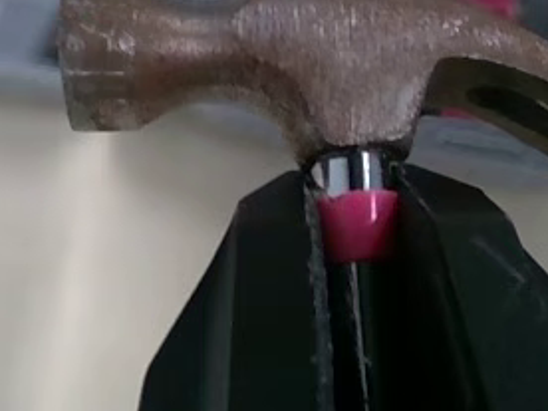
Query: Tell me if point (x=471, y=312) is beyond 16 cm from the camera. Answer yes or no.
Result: no
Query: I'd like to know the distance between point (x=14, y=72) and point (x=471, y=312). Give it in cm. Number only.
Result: 16.6
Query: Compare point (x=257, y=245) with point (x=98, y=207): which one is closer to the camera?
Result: point (x=257, y=245)
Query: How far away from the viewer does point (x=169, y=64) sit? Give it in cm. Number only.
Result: 9.9
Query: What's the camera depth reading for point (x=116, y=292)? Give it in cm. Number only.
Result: 19.7
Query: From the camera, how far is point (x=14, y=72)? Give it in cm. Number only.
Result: 20.2
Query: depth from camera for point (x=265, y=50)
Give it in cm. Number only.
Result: 9.9
